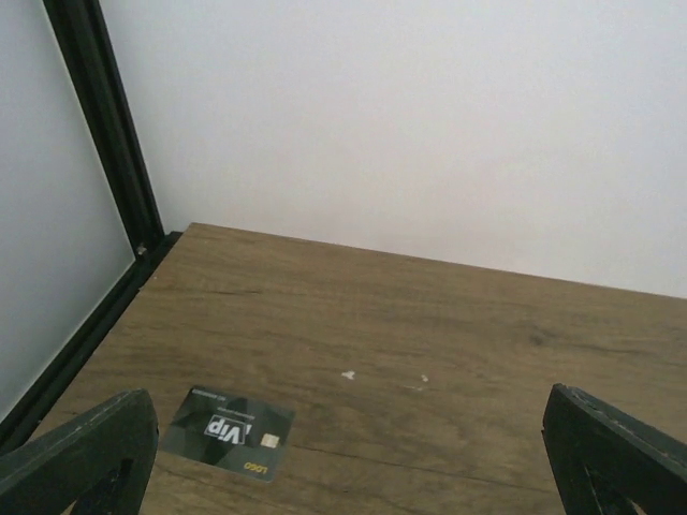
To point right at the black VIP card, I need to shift 8 centimeters left and 17 centimeters down.
